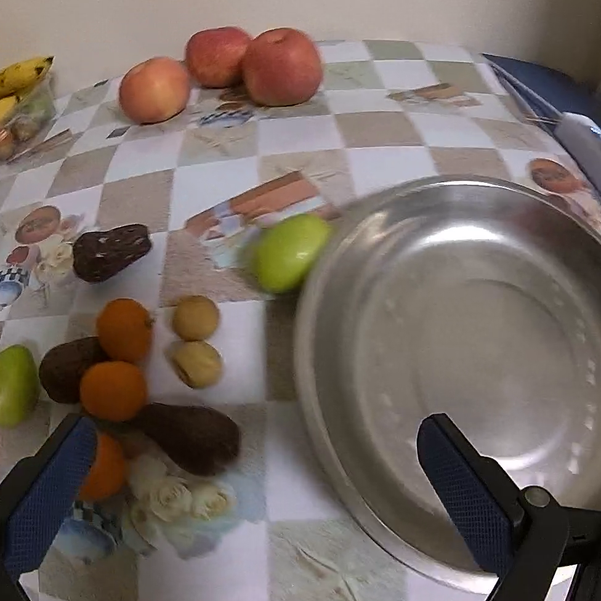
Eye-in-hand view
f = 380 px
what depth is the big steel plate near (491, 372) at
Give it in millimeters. about 177 millimeters
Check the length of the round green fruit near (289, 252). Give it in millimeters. about 50 millimeters
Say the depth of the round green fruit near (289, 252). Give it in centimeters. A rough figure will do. about 19 centimeters
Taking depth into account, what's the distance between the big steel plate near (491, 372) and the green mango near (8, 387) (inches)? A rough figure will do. about 11 inches
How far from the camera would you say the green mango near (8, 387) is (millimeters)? about 181 millimeters
